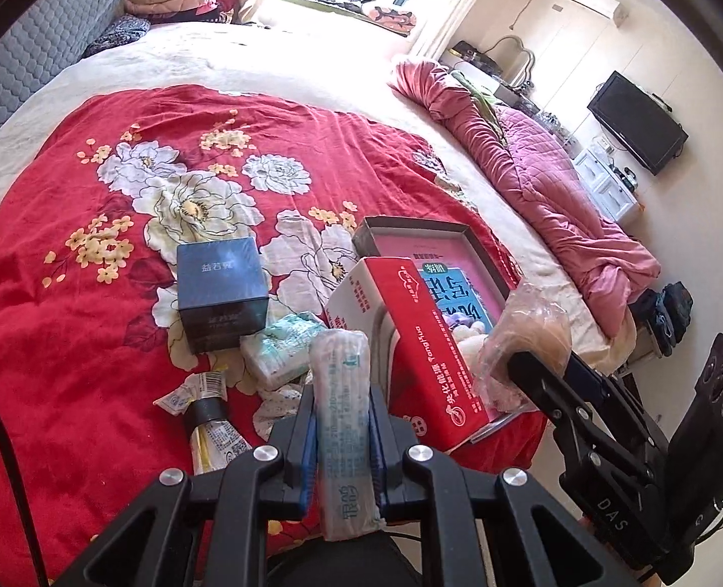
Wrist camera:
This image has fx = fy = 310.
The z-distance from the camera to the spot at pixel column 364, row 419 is 0.098 metres.
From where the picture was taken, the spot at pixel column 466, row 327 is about 0.352 metres away.
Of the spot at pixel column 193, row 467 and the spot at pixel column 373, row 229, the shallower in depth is the spot at pixel column 193, row 467.
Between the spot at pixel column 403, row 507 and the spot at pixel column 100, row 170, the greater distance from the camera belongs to the spot at pixel column 100, row 170.
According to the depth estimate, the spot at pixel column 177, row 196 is 0.336 metres from the camera.
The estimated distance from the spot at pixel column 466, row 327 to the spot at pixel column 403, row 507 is 0.313 metres.
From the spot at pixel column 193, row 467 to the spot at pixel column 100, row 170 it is 0.413 metres.
